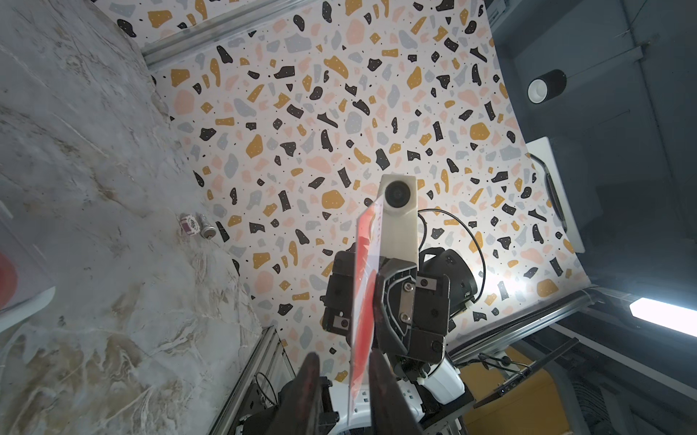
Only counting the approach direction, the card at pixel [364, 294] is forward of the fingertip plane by three centimetres.
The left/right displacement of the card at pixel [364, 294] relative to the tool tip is one centimetre right.
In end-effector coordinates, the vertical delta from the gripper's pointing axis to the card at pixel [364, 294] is one centimetre up.
